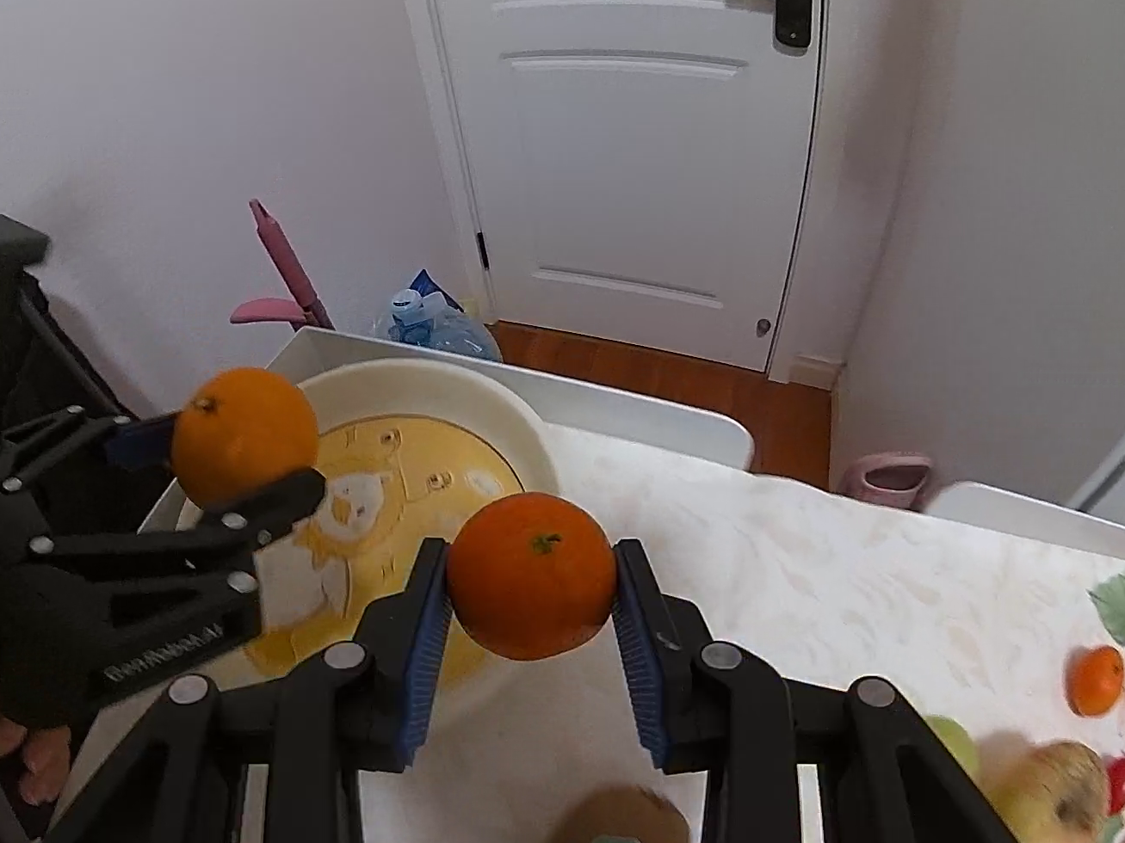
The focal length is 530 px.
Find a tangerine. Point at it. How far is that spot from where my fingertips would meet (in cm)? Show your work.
Where the fingertips would meet: at (531, 567), depth ≈ 12.9 cm
Tangerine: at (528, 567), depth ≈ 9.9 cm
Ahead = object depth - fingertip depth = 9.9 - 12.9 = -3.0 cm
Right of the fingertips ≈ -0.1 cm
Down from the fingertips ≈ -0.9 cm
Straight-line distance = √(ahead² + right² + down²) = √((-3.0)² + (-0.1)² + (-0.9)²) = 3.1 cm
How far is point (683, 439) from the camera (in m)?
0.246
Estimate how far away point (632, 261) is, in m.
1.178
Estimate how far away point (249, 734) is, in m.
0.062
